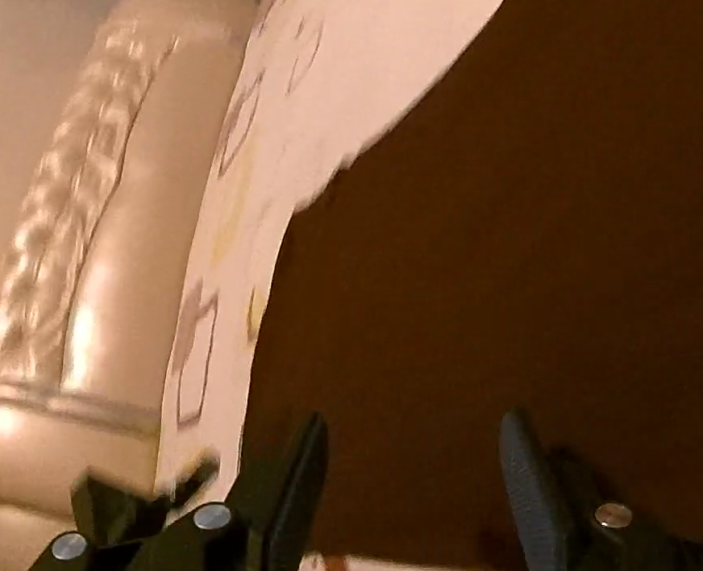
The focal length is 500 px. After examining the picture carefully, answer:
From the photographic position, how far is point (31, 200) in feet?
4.01

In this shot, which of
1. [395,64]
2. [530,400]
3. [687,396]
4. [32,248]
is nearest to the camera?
[687,396]

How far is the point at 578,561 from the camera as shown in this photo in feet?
0.21

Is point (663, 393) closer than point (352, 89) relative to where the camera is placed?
Yes

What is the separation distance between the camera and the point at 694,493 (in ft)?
0.34

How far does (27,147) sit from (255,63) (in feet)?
2.88

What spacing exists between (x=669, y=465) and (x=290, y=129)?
0.63 metres

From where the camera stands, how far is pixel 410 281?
266 mm

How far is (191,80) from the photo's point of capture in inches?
57.14

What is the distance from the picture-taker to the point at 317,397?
1.106 ft

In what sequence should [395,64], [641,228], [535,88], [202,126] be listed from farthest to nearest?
[202,126], [395,64], [535,88], [641,228]

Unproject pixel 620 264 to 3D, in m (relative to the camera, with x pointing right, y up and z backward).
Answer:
(0.089, 0.007, -0.149)

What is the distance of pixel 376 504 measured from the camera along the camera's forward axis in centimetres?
24.5

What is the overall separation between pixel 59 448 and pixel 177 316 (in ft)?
1.44

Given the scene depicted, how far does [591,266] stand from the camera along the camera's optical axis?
0.16 metres

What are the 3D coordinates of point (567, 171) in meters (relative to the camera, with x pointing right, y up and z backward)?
(0.085, 0.046, -0.181)

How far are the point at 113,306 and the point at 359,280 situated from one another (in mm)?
1005

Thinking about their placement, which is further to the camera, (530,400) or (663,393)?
(530,400)

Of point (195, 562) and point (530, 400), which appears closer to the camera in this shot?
point (195, 562)

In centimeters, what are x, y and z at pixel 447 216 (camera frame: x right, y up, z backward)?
(4.9, 3.6, -25.1)

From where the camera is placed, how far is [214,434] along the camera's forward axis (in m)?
0.63

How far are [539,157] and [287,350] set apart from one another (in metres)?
0.27

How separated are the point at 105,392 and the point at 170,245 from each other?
409mm
